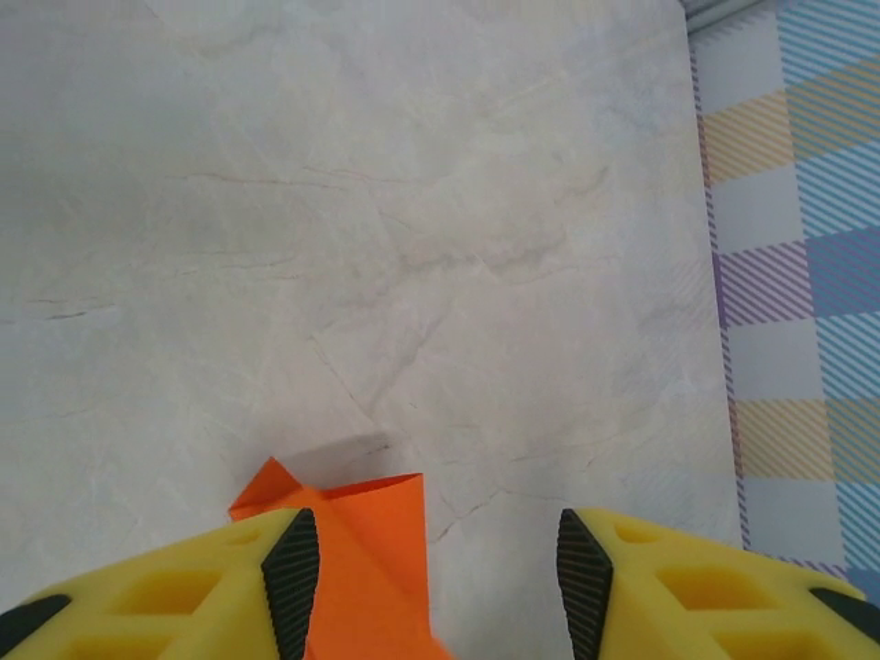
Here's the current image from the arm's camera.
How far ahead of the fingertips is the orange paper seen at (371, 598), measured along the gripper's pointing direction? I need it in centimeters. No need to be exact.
Ignoring sideways offset, the orange paper seen at (371, 598) is ahead of the fingertips along the gripper's axis by 7 cm.

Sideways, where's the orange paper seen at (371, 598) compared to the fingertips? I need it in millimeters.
Compared with the fingertips, the orange paper seen at (371, 598) sits off to the side by 23 mm left.

